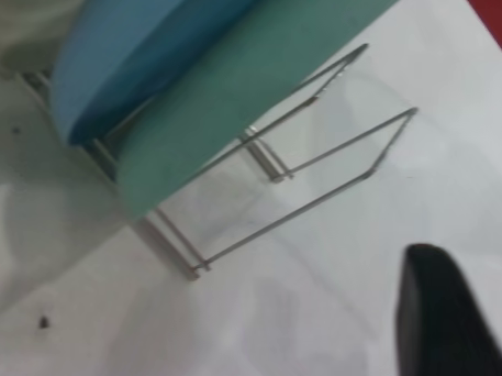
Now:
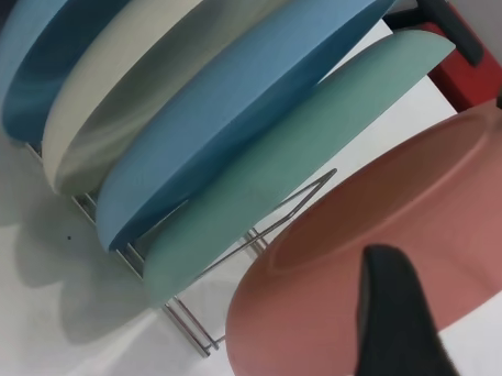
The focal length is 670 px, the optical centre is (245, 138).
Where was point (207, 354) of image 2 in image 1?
[195, 276]
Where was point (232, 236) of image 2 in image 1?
[244, 126]
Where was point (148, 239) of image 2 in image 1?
[122, 134]
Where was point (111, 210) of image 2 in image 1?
[68, 88]
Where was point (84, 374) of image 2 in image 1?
[36, 304]
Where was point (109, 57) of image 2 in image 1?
out of view
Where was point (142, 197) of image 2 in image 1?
[112, 67]
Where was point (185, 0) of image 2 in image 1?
out of view
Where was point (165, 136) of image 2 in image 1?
out of view
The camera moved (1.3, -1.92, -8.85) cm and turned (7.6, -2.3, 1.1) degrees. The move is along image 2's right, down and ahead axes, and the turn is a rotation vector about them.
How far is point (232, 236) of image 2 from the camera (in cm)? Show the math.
Same point in image 1: (244, 126)
Lens distortion: small
Without the rotation = (244, 126) rotated by (-7.6, 2.3, -1.1) degrees = (272, 215)
Shift in x = 272 - 232 = 40 px
Pixels from centre = 272 - 245 = 27 px
Depth = (focal length * move right - pixels from centre * move ahead) / shift = (670 * 1.3 - 27 * (-8.85)) / 40 = (871 - (-238.95)) / 40 = 1109.95 / 40 = 27.7 cm
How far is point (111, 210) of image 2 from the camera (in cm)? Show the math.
Same point in image 1: (68, 88)
Lens distortion: small
Without the rotation = (68, 88) rotated by (-7.6, 2.3, -1.1) degrees = (97, 180)
Shift in y = 180 - 210 = -30 px
Pixels from centre = 180 - 138 = 42 px
Depth = (focal length * move down - pixels from centre * move ahead) / shift = (670 * (-1.92) - 42 * (-8.85)) / (-30) = (-1286.4 - (-371.7)) / (-30) = -914.7 / (-30) = 30.5 cm
